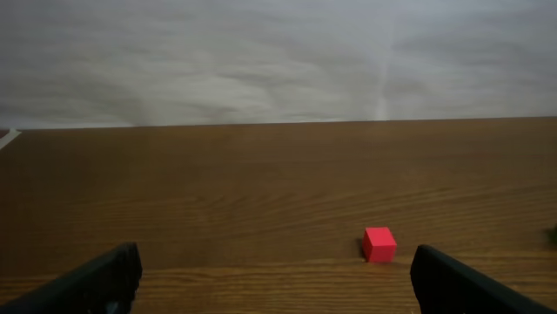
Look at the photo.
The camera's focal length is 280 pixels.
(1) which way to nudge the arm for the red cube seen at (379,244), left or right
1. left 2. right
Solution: 2
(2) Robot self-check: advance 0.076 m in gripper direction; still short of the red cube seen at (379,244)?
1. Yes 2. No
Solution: 1
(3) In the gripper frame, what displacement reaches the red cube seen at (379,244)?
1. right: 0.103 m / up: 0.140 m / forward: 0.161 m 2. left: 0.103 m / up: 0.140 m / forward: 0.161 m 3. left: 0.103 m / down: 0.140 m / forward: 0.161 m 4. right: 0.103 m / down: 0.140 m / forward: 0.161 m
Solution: 4
